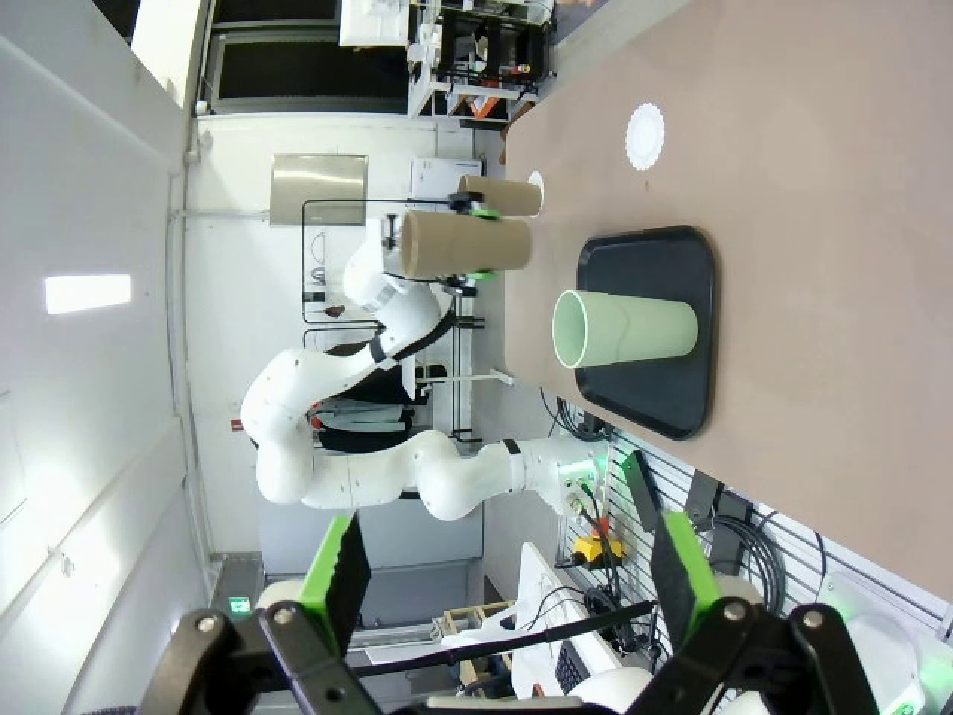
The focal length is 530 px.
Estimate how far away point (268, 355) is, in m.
4.264
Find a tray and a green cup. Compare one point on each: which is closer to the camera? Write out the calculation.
Tray: at (655, 382), depth ~ 69.6 cm
Green cup: at (626, 329), depth ~ 56.3 cm
Compare the depths: 56.3 < 69.6
Closer to the camera: green cup
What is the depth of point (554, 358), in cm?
101.9
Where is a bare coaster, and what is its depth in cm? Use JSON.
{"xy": [646, 137], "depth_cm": 66.8}
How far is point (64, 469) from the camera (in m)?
2.108
